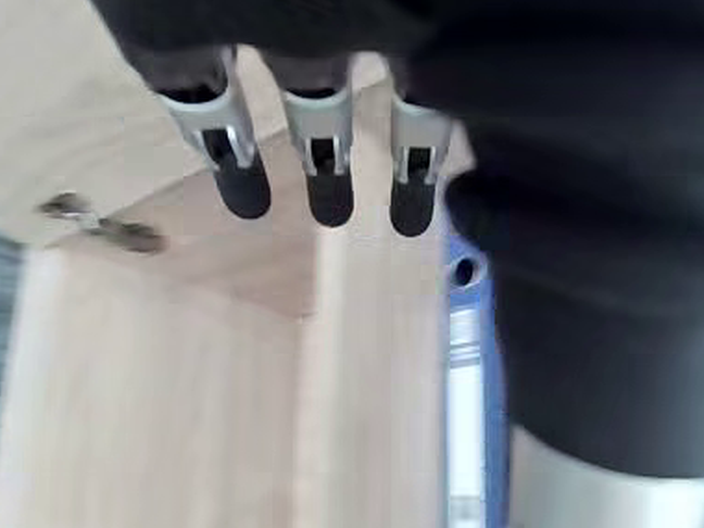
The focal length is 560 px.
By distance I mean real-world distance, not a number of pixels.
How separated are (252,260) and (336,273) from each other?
0.857 feet

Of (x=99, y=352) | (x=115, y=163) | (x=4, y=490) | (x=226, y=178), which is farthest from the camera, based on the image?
(x=99, y=352)

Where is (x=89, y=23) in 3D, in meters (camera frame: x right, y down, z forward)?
(-0.131, -0.120, 0.319)

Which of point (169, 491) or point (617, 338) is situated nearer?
point (617, 338)

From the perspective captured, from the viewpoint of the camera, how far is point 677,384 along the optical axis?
0.195 feet

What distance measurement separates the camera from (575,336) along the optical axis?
0.063 meters

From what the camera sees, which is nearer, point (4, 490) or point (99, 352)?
point (4, 490)

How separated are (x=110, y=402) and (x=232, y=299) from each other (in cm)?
16.5

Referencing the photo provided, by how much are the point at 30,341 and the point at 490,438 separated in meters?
0.421

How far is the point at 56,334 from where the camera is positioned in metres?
0.543

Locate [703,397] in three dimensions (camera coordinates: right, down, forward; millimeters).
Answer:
(40, 15, 59)

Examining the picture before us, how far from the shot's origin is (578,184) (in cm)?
5.5

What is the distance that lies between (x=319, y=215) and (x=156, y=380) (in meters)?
0.448

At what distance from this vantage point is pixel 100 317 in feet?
1.866

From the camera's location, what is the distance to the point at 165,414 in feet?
1.899

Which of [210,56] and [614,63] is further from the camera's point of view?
[210,56]

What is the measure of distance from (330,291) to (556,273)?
0.249 m

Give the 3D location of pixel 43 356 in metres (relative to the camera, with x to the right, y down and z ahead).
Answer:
(-0.276, 0.086, 0.529)

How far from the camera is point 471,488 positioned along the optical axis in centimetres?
33.0

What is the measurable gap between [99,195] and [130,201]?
0.023m

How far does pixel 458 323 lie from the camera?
0.367 m

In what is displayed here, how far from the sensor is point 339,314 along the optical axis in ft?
1.001

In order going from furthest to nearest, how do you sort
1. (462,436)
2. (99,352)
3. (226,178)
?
(99,352)
(462,436)
(226,178)
